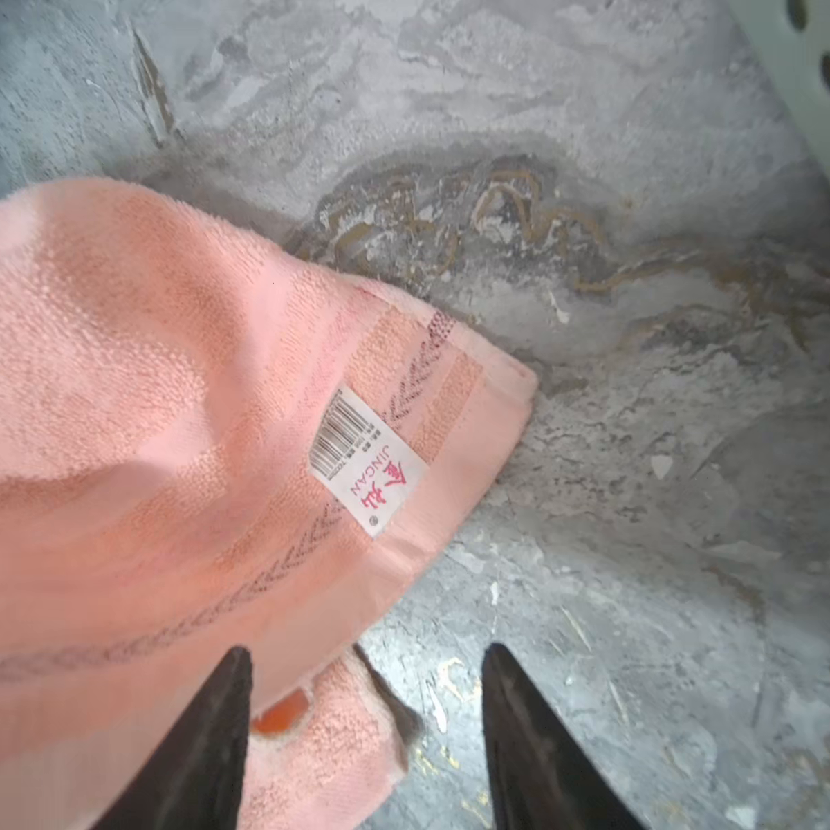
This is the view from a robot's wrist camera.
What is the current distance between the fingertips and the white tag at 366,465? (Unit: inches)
2.7in
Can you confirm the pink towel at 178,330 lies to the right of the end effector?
nope
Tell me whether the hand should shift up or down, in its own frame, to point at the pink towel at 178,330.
up
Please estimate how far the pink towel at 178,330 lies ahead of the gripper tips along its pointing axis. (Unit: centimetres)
8.2cm
